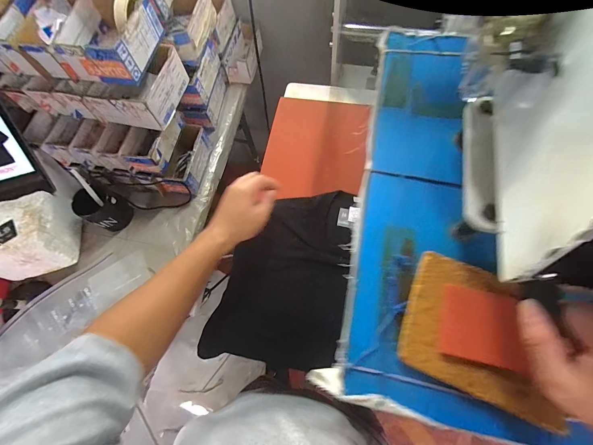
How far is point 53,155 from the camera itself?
0.64m

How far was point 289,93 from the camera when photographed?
26.07 inches

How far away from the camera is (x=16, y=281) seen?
0.65 m

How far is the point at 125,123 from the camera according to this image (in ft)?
1.92

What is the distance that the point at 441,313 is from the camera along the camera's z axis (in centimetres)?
32.9

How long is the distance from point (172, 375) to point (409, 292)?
767 millimetres

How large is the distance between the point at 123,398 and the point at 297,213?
353 mm

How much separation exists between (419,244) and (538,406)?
198mm

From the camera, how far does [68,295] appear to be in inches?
24.77

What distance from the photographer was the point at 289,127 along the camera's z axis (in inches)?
24.15

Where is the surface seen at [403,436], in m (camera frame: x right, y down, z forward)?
(0.443, 0.885, 1.165)

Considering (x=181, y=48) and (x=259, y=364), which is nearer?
(x=181, y=48)

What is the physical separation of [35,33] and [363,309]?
0.73 metres

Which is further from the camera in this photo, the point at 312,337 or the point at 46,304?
the point at 46,304

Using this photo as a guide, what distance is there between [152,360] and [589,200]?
17.47 inches

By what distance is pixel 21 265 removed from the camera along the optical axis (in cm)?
59.3

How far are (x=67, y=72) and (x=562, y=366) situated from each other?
0.80 meters

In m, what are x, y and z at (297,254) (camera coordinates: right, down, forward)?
(0.002, 0.058, 0.507)

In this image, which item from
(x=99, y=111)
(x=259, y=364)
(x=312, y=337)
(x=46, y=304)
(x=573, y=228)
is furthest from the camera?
(x=259, y=364)

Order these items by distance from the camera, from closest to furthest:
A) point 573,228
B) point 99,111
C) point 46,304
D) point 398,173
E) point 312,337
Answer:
1. point 573,228
2. point 398,173
3. point 312,337
4. point 99,111
5. point 46,304

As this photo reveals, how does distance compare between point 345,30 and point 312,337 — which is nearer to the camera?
point 312,337

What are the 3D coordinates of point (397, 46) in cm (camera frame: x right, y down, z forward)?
(18.6, -32.5, 51.8)

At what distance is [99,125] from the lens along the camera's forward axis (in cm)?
64.2
